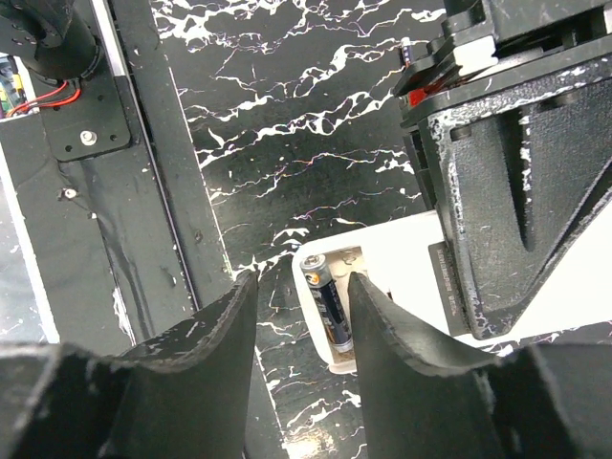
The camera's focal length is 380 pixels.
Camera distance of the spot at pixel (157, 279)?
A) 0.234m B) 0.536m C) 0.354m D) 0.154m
C
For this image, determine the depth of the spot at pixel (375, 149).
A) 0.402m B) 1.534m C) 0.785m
A
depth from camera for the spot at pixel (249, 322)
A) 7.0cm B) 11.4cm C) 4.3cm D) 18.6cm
B
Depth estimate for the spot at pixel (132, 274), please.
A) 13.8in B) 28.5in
A
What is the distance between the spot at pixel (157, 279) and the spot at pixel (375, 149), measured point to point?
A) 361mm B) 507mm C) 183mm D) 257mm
D
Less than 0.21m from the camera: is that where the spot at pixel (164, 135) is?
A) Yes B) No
B
